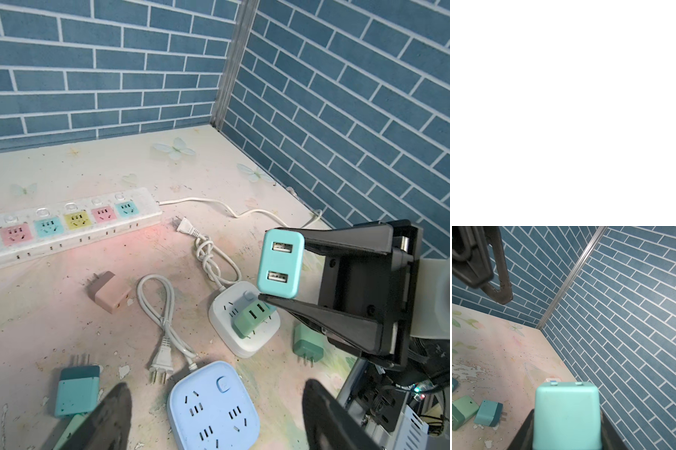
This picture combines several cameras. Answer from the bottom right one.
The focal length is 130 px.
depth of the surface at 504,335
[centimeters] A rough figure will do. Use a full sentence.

The camera sees the surface at 504,335 at a depth of 57 cm.

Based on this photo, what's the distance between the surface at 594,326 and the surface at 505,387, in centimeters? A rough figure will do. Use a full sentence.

The surface at 594,326 and the surface at 505,387 are 52 cm apart.

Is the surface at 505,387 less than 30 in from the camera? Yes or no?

Yes

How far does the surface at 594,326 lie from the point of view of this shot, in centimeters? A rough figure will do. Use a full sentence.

Measured from the camera, the surface at 594,326 is 70 cm away.

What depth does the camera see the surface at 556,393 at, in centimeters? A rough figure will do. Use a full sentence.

Along the camera's viewing axis, the surface at 556,393 is 7 cm out.

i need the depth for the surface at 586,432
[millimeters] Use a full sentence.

The depth of the surface at 586,432 is 72 mm.

